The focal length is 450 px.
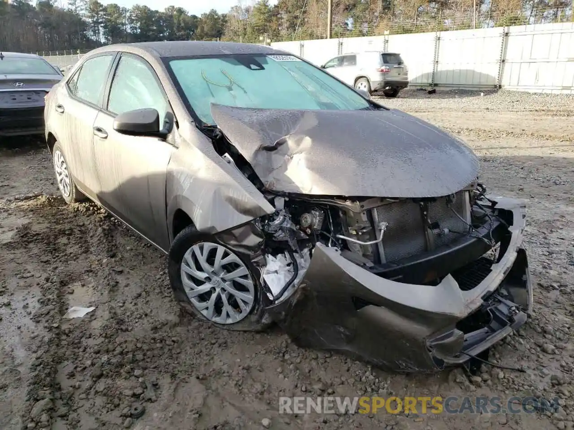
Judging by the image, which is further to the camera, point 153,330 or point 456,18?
point 456,18

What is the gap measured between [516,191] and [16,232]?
5.55 m

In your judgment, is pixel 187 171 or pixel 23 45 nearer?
pixel 187 171

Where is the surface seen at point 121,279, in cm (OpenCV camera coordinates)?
(-130, 51, 352)

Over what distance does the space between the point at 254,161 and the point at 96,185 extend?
2.10m

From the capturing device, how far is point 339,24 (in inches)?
1559

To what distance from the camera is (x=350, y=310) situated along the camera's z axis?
2143 mm

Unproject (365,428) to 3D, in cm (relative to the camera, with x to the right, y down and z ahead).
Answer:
(37, 102, 213)

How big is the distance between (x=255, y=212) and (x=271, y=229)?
14 centimetres

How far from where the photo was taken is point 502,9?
94.8ft

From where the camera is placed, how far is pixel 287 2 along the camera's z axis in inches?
1896

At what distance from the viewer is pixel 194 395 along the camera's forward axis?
2.32m

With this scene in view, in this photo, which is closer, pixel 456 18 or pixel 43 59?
pixel 43 59

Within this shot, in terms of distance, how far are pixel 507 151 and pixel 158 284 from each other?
252 inches

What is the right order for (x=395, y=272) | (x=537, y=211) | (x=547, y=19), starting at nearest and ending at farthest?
(x=395, y=272) → (x=537, y=211) → (x=547, y=19)

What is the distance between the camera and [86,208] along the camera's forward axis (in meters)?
4.91

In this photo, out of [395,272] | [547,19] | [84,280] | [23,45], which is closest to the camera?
[395,272]

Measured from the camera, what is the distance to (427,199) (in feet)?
7.99

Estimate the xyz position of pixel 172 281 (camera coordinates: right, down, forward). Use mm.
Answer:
(-747, 433, 2936)

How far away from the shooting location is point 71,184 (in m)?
4.78

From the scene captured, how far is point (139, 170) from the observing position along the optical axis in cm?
316

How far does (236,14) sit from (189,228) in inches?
2287

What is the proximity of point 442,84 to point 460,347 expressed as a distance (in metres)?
19.4
